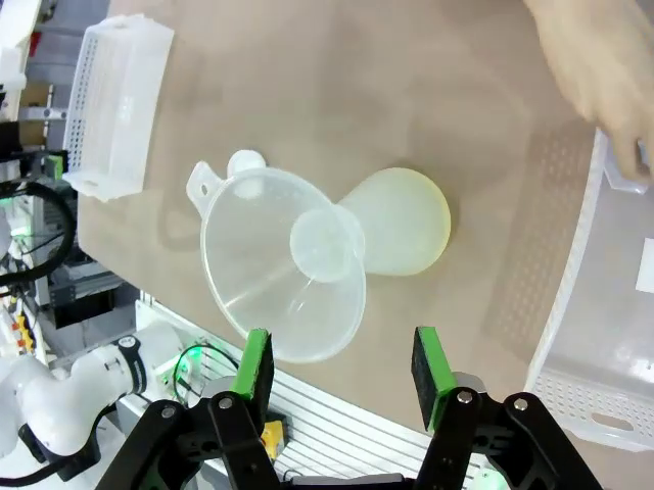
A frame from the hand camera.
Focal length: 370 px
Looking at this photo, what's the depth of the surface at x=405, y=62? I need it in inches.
13.2 in
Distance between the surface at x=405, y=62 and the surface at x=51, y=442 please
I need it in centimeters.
73.5 cm
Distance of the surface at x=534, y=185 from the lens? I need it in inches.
11.8 in
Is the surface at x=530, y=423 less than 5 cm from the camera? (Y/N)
N
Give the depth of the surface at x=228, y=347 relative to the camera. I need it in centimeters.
70.4 cm
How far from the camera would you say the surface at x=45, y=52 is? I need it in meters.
2.419 m
